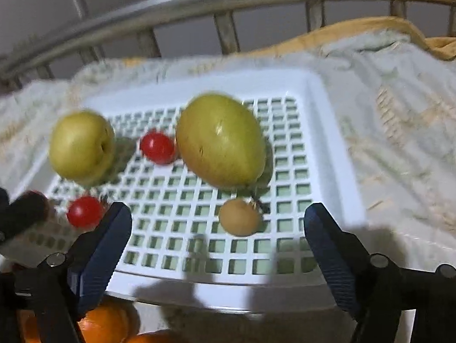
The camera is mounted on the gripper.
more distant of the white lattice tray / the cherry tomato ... The cherry tomato
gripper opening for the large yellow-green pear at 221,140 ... 74 millimeters
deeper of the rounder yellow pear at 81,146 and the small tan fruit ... The rounder yellow pear
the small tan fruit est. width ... 30 millimeters
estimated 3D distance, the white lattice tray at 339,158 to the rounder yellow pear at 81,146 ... 210 millimeters
